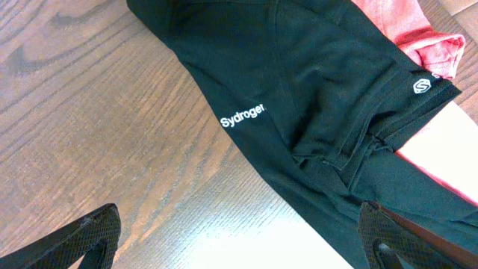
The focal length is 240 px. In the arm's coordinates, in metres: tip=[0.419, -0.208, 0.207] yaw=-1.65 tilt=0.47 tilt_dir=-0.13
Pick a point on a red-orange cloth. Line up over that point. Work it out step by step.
Red-orange cloth: at (434, 48)
Spot straight below the gripper: (233, 168)
Error right in the picture ~ 0.240 m
Error up in the picture ~ 0.146 m
Picture right, in the arm's axes = (cos(yaw), sin(yaw)) = (cos(-1.65), sin(-1.65)) = (-0.079, -0.997)
Picture up, in the arm's axes = (-sin(yaw), cos(yaw)) = (0.997, -0.079)
Move = error right * picture right + error up * picture up = 0.240 * (-0.079, -0.997) + 0.146 * (0.997, -0.079) = (0.127, -0.251) m
Goal = tip + move = (0.419, -0.208) + (0.127, -0.251) = (0.546, -0.459) m
Length of the move = sqrt(0.127**2 + (-0.251)**2) = 0.281 m
Lined up before the move (within 0.02 m)? 0.281 >= 0.02, so no
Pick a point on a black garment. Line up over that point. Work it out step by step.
Black garment: at (306, 79)
Spot straight below the gripper: (233, 168)
Error right in the picture ~ 0.090 m
Error up in the picture ~ 0.110 m
Picture right, in the arm's axes = (cos(yaw), sin(yaw)) = (cos(-1.65), sin(-1.65)) = (-0.079, -0.997)
Picture up, in the arm's axes = (-sin(yaw), cos(yaw)) = (0.997, -0.079)
Move = error right * picture right + error up * picture up = 0.090 * (-0.079, -0.997) + 0.110 * (0.997, -0.079) = (0.103, -0.098) m
Goal = tip + move = (0.419, -0.208) + (0.103, -0.098) = (0.522, -0.306) m
Length of the move = sqrt(0.103**2 + (-0.098)**2) = 0.142 m
Lined up before the move (within 0.02 m)? 0.142 >= 0.02, so no
